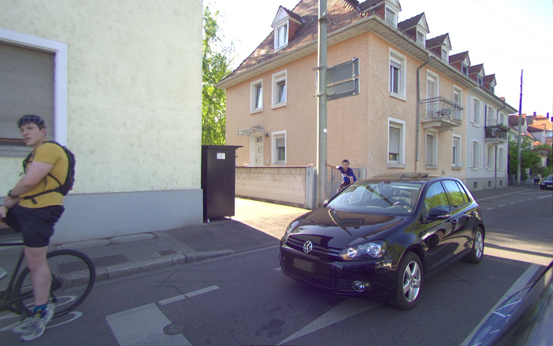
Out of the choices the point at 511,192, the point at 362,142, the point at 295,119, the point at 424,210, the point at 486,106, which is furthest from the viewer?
the point at 486,106

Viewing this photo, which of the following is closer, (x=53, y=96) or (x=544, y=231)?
(x=53, y=96)

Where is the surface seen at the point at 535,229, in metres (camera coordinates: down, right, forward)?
(1.52, 6.94, 7.56)

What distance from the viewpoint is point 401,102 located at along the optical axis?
13836 mm

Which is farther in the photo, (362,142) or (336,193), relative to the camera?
(362,142)

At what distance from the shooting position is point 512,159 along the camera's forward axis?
30.9m

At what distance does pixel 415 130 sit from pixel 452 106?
275 centimetres

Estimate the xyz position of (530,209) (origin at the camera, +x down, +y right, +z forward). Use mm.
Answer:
(1567, 10622, 11801)

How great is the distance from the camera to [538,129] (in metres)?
59.6

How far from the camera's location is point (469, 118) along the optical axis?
20.4 m

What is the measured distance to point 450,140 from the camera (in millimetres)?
18158

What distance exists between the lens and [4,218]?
2698 millimetres

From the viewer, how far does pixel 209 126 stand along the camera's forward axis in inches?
1100

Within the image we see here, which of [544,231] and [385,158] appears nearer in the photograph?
[544,231]

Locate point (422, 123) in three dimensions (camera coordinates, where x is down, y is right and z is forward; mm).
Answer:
(-2428, 8152, 15525)

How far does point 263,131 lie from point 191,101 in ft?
34.6

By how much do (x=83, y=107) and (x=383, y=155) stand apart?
37.4 feet

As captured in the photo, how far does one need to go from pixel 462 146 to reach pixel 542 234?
1456 centimetres

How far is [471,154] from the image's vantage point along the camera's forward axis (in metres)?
20.8

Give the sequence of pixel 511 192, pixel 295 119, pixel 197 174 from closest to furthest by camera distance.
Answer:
pixel 197 174
pixel 295 119
pixel 511 192

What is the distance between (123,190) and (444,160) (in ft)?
58.7

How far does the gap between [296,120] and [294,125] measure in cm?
29

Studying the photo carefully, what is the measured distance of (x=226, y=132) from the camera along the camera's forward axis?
21.0 metres
